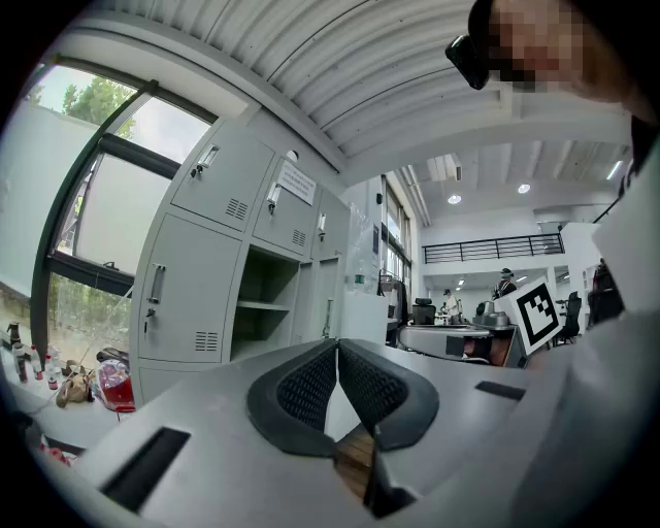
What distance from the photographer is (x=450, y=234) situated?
5.59 metres

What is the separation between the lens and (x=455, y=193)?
4.67 m

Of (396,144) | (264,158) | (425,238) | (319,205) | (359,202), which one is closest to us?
(264,158)

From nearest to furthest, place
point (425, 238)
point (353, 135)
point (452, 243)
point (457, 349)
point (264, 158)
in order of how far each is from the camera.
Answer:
point (457, 349), point (264, 158), point (353, 135), point (452, 243), point (425, 238)

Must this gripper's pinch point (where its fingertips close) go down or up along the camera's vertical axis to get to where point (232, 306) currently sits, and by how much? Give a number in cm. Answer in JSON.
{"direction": "down", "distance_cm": 8.9}

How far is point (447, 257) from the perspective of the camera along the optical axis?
5.63m

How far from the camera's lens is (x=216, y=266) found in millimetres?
423

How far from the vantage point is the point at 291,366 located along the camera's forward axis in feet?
0.21

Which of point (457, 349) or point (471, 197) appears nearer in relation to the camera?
point (457, 349)

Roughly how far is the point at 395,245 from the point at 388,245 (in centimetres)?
45.5

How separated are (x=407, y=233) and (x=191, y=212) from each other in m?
6.54

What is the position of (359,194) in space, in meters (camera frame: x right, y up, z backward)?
(0.400, 1.009, -2.138)

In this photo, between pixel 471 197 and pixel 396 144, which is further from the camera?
pixel 471 197

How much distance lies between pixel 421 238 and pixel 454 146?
19.806 ft

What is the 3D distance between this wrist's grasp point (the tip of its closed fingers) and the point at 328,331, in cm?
39.1

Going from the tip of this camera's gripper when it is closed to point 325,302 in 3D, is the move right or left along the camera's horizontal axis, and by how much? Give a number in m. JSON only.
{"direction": "left", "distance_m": 0.030}

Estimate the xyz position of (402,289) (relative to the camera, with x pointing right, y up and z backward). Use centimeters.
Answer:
(117.4, -42.7, -243.4)

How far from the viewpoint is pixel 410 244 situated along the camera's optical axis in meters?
5.88

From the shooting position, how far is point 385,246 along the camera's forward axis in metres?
3.52

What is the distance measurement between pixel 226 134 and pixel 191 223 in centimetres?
37.9

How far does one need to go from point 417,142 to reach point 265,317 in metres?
1.88

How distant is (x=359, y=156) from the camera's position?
5.294 ft

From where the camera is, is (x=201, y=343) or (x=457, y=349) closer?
(x=457, y=349)

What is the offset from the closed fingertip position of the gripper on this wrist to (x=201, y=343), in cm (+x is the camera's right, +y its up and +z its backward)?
(-40.3, -19.1, -25.0)

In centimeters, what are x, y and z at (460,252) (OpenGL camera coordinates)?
(524.1, 46.8, -529.7)

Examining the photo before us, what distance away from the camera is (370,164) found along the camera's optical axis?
1517 millimetres

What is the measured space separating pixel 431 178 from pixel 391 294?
185.23 inches
